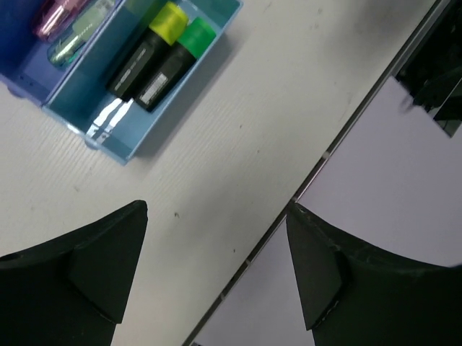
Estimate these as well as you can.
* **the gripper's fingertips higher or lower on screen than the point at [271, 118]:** lower
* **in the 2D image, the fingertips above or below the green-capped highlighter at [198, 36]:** below
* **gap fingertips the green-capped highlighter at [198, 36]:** 19.9 centimetres
